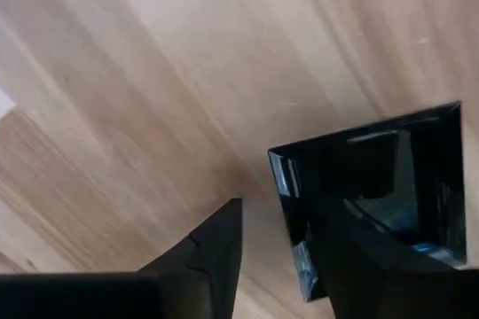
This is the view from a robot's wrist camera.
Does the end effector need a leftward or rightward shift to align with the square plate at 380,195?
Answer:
right
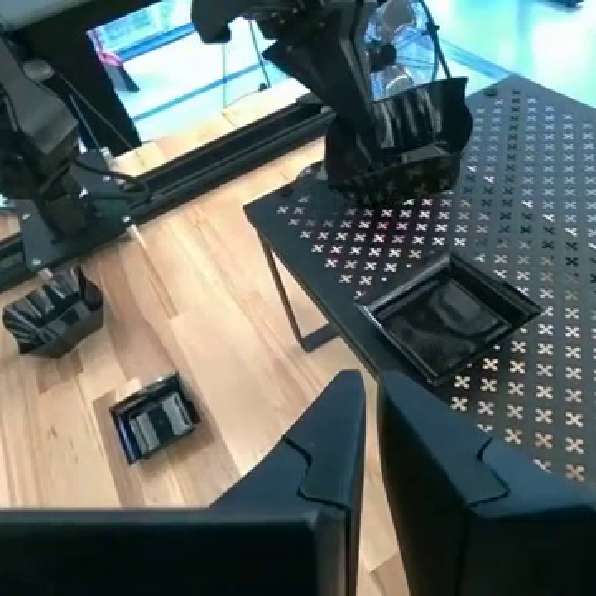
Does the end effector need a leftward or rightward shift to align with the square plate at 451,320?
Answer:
right
